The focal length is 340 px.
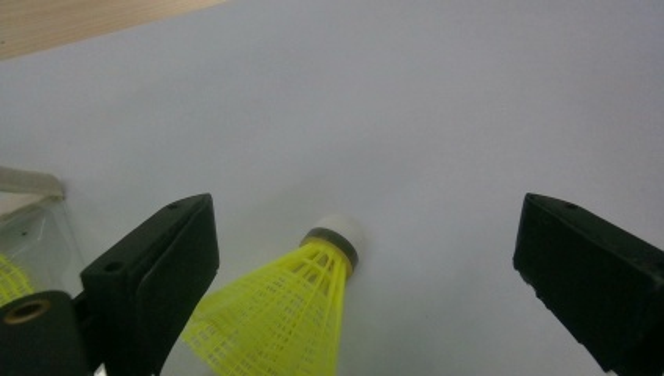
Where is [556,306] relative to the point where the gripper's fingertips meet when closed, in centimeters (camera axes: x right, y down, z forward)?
(4.2, 2.1, -3.4)

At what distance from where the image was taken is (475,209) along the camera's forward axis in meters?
0.190

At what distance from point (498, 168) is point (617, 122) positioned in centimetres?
11.2

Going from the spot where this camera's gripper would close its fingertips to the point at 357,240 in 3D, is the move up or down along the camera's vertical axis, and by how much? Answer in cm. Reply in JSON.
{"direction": "down", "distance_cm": 2.0}

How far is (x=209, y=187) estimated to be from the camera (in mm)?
170

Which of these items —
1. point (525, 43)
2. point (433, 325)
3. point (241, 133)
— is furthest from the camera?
point (525, 43)

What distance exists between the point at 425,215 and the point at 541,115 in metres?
0.121

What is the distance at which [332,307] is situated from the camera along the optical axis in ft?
0.429

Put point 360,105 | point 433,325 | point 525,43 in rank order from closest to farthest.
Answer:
point 433,325 < point 360,105 < point 525,43

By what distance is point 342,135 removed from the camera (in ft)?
0.641

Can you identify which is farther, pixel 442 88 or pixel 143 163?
pixel 442 88

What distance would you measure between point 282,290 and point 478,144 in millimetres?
153

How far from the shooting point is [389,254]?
0.559 ft

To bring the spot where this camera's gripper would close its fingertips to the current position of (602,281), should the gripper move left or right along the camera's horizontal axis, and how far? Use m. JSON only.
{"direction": "right", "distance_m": 0.043}

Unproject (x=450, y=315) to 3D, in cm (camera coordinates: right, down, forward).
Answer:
(5.7, 6.2, 16.3)

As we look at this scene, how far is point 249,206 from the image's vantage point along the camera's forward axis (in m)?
0.169

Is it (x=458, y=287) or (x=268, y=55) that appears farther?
(x=268, y=55)

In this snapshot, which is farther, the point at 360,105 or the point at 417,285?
the point at 360,105

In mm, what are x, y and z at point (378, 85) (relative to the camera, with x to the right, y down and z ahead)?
(30, -65, 216)

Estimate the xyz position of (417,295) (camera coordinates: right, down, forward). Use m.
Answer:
(0.042, 0.052, 0.164)

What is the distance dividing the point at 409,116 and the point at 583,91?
14.3 cm

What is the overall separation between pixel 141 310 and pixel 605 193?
25.4 centimetres

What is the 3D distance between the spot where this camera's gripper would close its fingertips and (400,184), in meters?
0.081

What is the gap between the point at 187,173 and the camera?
0.171m

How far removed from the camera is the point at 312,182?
18.0 centimetres

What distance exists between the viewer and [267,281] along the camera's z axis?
0.405 feet

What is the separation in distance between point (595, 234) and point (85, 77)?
0.232 m
